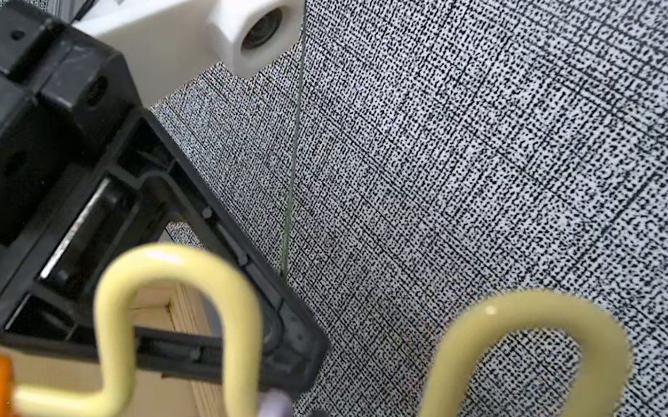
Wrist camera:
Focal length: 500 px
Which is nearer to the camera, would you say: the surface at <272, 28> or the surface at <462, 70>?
surface at <272, 28>
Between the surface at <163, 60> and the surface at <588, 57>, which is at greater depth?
surface at <588, 57>
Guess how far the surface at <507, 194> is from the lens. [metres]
0.344
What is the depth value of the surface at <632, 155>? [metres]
0.297
